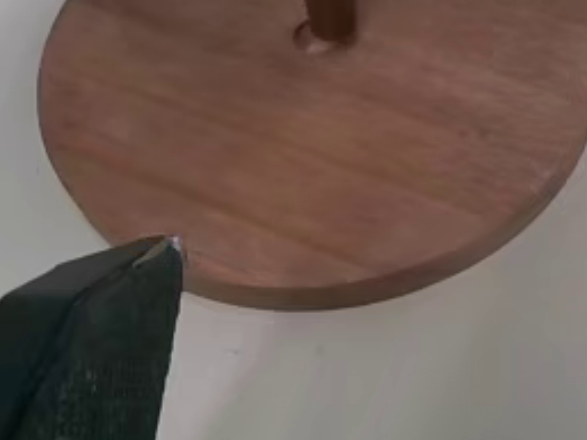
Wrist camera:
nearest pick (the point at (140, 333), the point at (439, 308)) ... the point at (140, 333)
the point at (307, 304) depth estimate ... 7.5in
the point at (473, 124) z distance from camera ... 7.9in
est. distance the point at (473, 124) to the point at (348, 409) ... 2.7in
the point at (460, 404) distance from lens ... 7.0in
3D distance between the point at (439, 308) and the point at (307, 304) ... 1.1in
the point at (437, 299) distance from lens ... 7.5in
